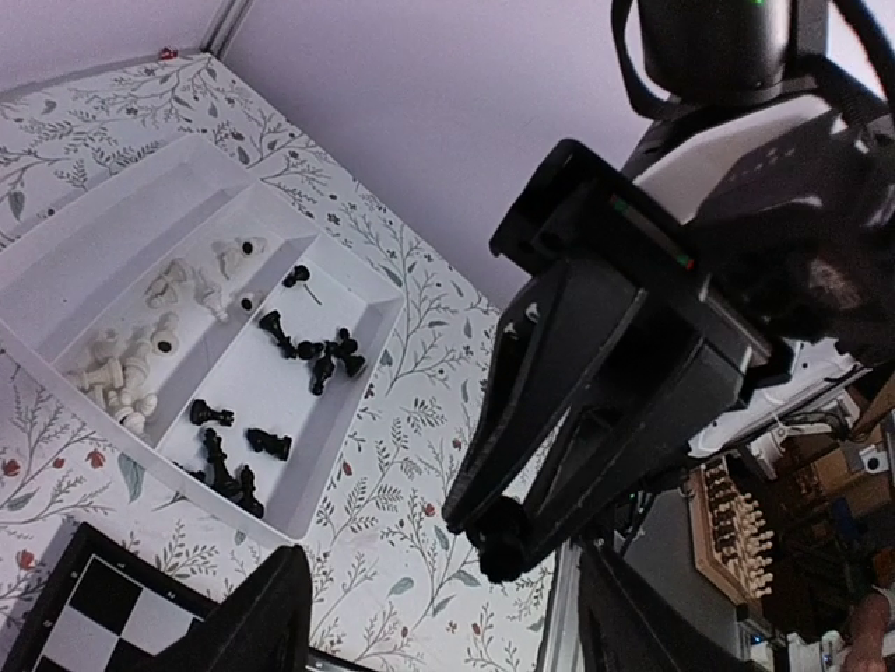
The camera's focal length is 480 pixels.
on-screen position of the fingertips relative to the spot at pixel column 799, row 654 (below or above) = Above.
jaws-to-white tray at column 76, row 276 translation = 261 mm left, 6 mm up and 195 mm forward.
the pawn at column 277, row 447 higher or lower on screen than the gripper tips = Higher.
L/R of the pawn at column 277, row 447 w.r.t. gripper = Left.
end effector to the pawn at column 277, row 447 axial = 178 mm.
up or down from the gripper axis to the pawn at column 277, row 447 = Down.
